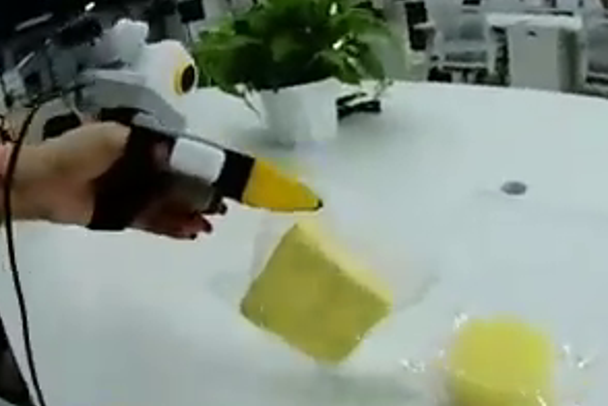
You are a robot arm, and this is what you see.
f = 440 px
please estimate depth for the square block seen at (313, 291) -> 294 millimeters
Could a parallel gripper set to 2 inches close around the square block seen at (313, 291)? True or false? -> false
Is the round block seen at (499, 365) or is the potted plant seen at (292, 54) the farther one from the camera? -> the potted plant
